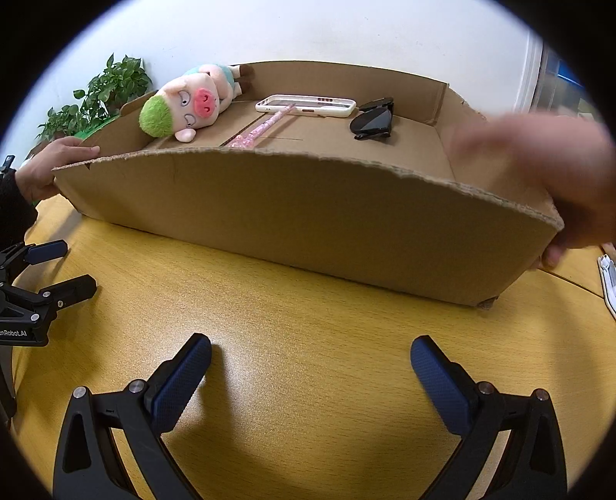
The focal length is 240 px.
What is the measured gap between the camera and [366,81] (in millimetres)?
294

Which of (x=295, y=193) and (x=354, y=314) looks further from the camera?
(x=354, y=314)

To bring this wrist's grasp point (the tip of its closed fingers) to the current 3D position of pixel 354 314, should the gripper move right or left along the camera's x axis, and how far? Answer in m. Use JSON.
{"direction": "right", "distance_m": 0.022}

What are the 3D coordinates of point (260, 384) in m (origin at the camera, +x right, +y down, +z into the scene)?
(-0.023, 0.055, 0.099)

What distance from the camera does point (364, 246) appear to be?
0.099m

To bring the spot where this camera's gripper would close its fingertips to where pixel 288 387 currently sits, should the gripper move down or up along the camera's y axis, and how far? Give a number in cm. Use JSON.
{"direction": "down", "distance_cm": 1.9}

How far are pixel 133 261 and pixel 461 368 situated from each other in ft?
0.680

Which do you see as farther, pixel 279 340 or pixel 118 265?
pixel 118 265

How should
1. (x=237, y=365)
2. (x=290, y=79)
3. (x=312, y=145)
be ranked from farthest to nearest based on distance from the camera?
(x=290, y=79), (x=312, y=145), (x=237, y=365)

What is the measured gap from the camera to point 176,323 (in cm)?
11.6

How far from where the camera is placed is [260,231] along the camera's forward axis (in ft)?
0.366

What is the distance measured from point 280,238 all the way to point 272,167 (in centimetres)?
4.2

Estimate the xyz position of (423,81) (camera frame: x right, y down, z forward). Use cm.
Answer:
(18.3, -29.8, 26.1)

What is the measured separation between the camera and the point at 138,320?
4.53 inches

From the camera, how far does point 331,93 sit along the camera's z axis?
1.075 feet

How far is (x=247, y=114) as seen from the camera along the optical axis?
300 millimetres

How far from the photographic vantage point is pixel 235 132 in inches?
10.03

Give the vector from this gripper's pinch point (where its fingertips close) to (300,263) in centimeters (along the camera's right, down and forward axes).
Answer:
(-0.6, -3.8, 0.0)

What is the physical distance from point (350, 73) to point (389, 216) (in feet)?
1.211

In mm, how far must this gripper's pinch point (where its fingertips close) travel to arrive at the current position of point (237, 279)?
52

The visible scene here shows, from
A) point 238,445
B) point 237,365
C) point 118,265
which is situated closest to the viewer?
point 238,445

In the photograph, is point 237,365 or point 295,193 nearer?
point 295,193

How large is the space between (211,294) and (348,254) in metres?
0.080

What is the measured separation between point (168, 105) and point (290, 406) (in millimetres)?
333

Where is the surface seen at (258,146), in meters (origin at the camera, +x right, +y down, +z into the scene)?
(-0.056, -0.129, 0.227)

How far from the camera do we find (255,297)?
0.126m

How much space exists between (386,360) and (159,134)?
346 mm
